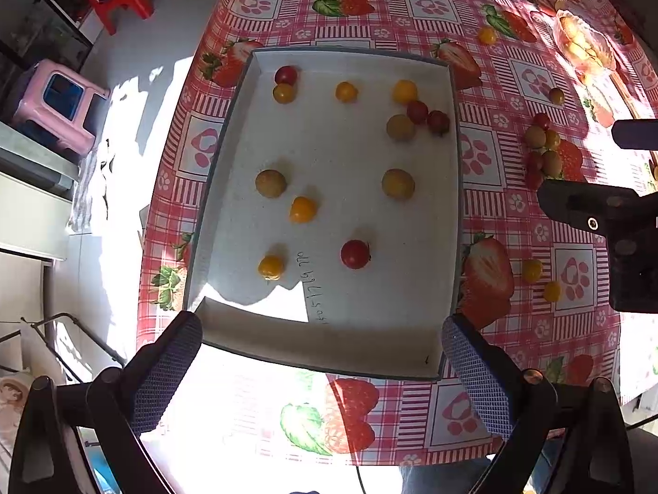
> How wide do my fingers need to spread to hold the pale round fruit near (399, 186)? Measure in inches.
Approximately 1.1 in.
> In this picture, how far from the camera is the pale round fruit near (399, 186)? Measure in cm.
Roughly 22.1 cm from the viewpoint.
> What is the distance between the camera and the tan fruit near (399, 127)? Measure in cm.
I'd estimate 23.4 cm.
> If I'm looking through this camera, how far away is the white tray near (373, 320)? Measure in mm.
I'd estimate 223 mm.
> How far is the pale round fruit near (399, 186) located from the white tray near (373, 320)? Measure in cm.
Just about 10.8 cm.
